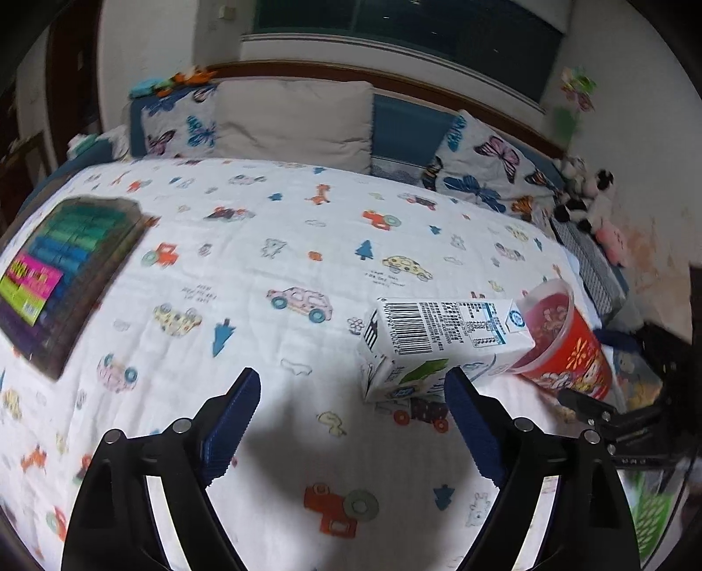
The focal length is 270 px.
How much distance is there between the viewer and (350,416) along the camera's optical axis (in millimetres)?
165

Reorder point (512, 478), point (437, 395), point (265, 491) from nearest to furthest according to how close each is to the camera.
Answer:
point (512, 478) → point (265, 491) → point (437, 395)

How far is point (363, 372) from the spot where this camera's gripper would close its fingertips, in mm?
47

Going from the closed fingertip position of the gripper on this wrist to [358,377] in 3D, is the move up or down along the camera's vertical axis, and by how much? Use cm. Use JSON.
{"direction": "down", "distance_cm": 2.0}

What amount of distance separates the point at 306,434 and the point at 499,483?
12.4cm

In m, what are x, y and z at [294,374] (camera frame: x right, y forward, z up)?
(-0.038, 0.177, -0.051)

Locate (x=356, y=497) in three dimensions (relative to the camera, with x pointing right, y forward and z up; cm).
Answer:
(0.4, 13.1, -12.0)

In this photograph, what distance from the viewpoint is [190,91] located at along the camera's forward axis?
2.362 feet

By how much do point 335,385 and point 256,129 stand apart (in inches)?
36.67

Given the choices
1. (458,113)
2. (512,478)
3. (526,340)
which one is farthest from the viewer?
(458,113)

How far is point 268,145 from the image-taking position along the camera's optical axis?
31.31 inches

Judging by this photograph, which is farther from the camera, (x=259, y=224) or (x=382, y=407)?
(x=259, y=224)

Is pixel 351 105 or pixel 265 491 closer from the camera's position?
pixel 265 491

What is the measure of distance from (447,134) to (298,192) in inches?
33.66

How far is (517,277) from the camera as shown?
0.963ft

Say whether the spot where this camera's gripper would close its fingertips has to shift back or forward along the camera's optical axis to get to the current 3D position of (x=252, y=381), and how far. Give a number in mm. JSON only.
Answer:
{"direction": "back", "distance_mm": 28}

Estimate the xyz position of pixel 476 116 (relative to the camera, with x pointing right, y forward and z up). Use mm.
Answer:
(634, 1020, 913)

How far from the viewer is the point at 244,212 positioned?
276 millimetres

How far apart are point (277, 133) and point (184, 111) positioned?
1.502ft

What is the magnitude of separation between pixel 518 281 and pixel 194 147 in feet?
3.70

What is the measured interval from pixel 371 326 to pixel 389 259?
0.423 feet

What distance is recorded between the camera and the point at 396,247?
279mm

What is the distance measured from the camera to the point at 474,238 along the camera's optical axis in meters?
0.33

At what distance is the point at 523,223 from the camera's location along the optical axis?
1.316 feet

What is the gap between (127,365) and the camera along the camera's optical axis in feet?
0.50

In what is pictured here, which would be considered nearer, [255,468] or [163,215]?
[255,468]

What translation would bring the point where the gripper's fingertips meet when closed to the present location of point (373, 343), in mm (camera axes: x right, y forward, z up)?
(13, 17, 10)
